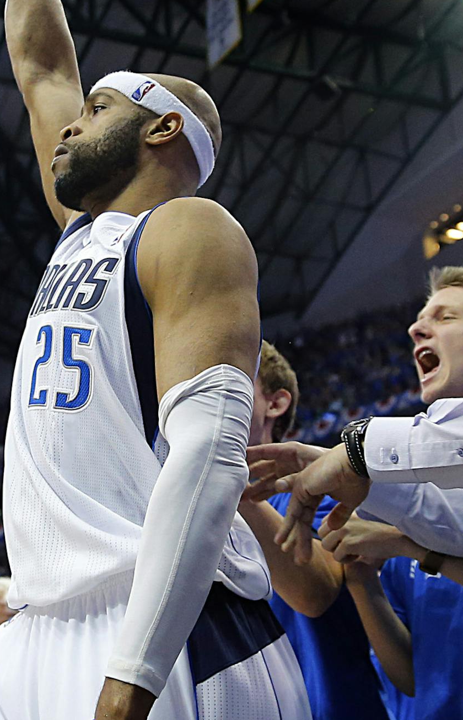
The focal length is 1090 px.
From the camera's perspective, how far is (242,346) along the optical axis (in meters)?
1.68

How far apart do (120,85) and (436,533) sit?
1.09 m

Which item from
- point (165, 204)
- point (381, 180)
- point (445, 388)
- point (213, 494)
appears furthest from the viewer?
point (381, 180)

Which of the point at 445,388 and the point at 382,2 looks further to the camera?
the point at 382,2

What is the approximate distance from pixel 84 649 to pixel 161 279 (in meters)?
0.59

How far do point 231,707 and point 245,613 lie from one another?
195 mm

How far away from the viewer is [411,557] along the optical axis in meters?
2.31

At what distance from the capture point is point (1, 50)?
14828 millimetres

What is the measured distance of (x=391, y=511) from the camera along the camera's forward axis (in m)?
1.95

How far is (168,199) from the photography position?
6.97 ft

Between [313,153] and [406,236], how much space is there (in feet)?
8.03

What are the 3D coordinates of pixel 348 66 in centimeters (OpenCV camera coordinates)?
(173, -430, 1635)

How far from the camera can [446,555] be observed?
2119 mm

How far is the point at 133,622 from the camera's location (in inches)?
56.6

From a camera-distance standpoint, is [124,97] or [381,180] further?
[381,180]

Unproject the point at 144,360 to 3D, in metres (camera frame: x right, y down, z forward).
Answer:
(-0.14, 0.00, 1.79)

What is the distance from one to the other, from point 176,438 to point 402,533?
73 cm

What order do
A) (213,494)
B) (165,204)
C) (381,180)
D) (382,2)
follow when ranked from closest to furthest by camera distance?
(213,494), (165,204), (382,2), (381,180)

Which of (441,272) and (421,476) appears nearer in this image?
(421,476)

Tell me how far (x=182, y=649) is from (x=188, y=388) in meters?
0.38

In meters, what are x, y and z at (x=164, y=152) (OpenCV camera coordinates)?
(-0.13, -0.41, 2.19)

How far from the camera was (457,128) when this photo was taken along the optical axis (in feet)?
57.3

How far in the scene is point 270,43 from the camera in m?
15.6
